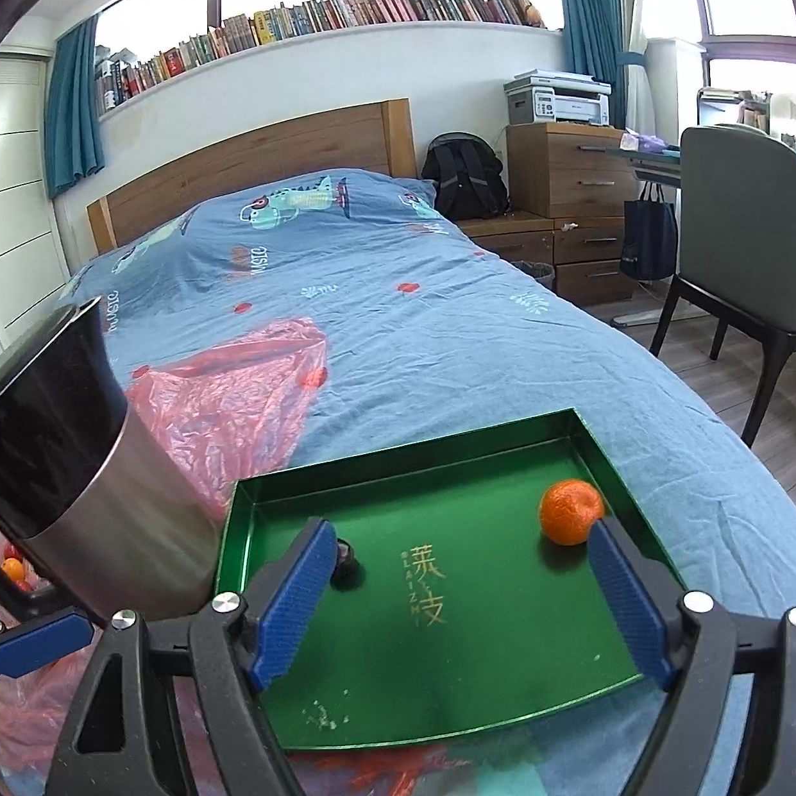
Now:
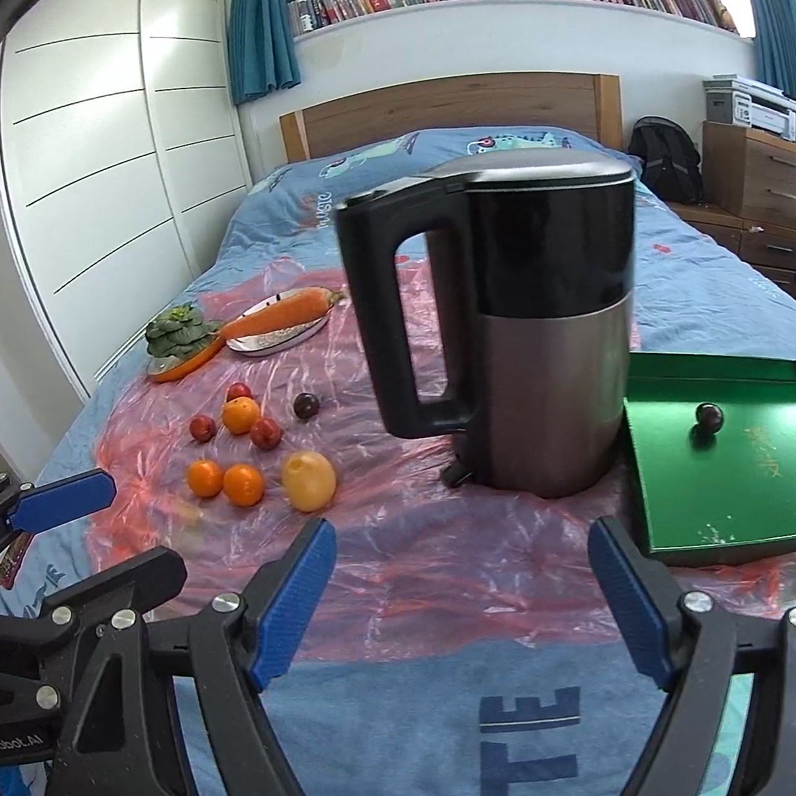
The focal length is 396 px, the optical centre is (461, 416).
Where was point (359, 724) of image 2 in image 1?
out of view
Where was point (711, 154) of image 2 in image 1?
[515, 159]
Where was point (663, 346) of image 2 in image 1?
[327, 444]
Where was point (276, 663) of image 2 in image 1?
on the gripper
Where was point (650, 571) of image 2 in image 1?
on the gripper
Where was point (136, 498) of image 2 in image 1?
out of view
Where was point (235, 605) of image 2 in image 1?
on the gripper
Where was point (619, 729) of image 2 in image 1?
out of view
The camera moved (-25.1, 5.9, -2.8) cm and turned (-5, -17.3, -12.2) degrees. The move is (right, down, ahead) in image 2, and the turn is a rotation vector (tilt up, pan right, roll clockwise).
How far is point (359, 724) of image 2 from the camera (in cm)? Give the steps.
In image 1: out of view, so can't triangulate
Estimated depth ≈ 18.0 cm
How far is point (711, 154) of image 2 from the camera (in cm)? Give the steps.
In image 1: (515, 159)
Lens distortion: too large to triangulate
Estimated depth ≈ 126.5 cm
